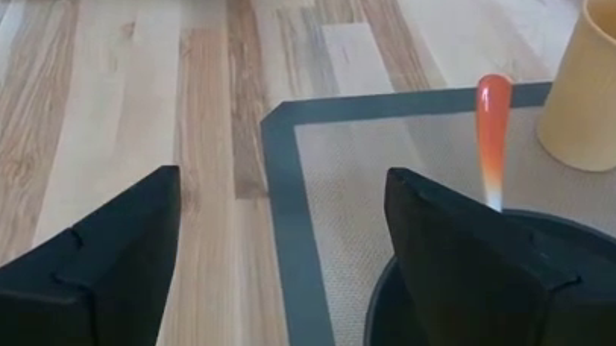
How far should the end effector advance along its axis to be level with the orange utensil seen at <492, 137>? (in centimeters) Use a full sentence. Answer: To be level with the orange utensil seen at <492, 137>, the gripper must still advance 11cm.
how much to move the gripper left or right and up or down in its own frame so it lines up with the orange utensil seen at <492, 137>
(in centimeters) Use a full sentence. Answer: Aligning the claw with the orange utensil seen at <492, 137> in the gripper's frame takes 11cm right and 4cm down.
